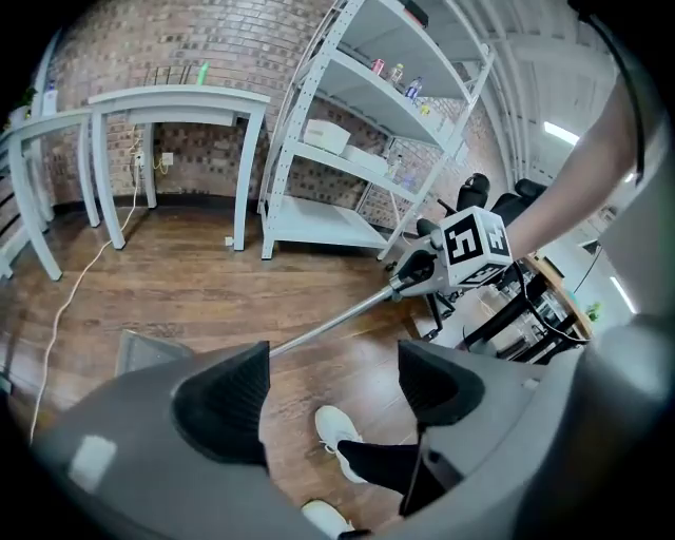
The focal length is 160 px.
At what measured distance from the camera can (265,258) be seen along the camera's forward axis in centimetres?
84.8

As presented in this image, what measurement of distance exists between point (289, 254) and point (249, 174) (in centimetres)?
51.6

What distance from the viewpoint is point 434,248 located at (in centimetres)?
23.9

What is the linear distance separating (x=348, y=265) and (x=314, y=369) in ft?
2.461

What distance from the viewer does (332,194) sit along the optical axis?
1.427 m

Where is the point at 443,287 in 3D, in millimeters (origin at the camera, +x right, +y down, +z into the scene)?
(171, 33, 227)

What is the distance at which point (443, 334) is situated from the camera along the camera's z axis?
1020mm

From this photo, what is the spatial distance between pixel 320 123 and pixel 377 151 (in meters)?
0.910

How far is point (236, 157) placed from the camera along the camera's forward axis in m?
0.889

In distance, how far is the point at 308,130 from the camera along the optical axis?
65.9 cm

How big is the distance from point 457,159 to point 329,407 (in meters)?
2.923

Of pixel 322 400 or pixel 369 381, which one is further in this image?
pixel 369 381

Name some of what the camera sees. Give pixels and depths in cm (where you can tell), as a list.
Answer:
- handle (338,321): 30.5 cm
- pan (141,349)

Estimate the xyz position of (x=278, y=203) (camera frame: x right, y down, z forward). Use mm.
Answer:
(-264, -290, 673)

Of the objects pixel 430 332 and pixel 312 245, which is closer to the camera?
pixel 430 332

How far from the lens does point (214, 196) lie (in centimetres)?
99.5

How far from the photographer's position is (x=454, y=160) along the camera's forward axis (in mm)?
1684

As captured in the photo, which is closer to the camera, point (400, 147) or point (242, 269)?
point (242, 269)
